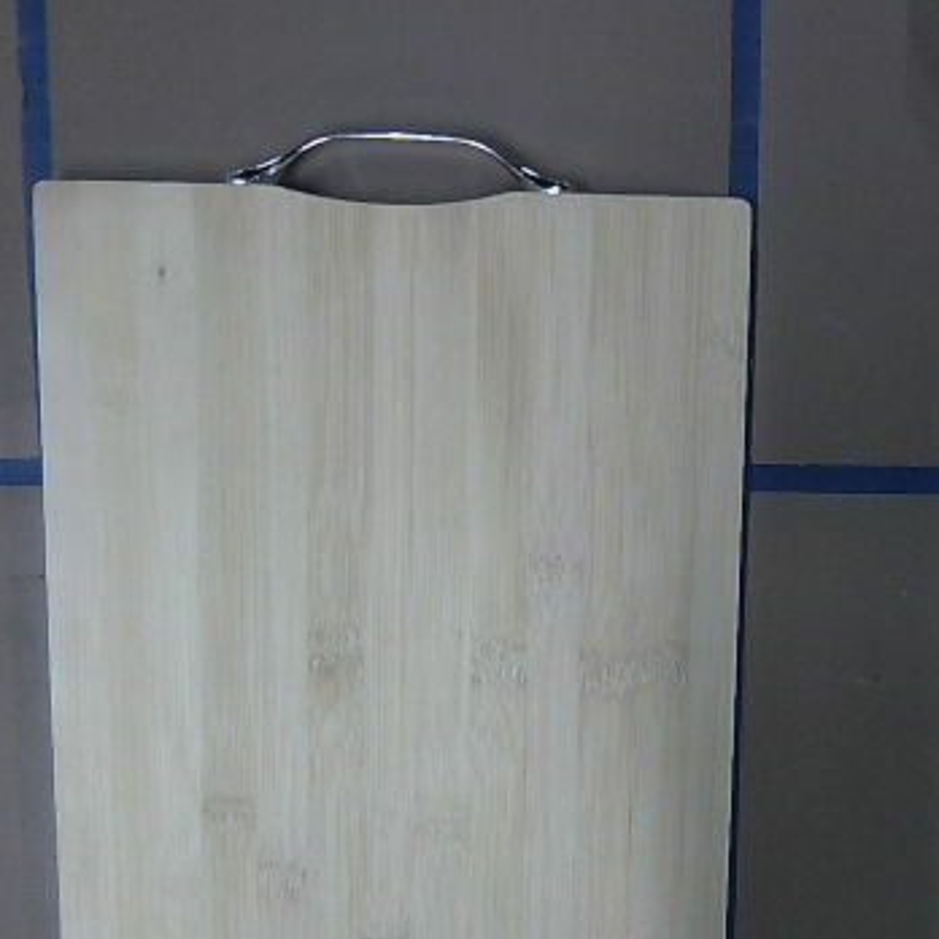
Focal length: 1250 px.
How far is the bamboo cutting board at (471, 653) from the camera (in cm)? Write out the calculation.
Actual span ≈ 24.0 cm
Edge pixels: (51, 642), (731, 660)
Apparent span = sqrt((731 - 51)^2 + (660 - 642)^2) = 680 px
Distance = focal length * actual span / apparent span = 1250 * 24.0 / 680 = 44.1 cm
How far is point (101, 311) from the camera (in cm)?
42.5
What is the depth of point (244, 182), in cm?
42.8
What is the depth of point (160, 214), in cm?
42.2
